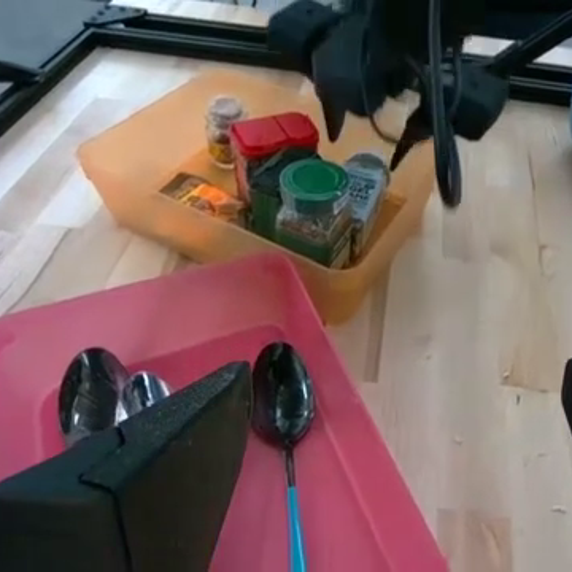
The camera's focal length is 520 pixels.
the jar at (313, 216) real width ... 0.05m.
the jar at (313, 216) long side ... 0.07m.
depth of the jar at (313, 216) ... 0.34m.
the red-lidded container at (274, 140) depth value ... 0.40m.
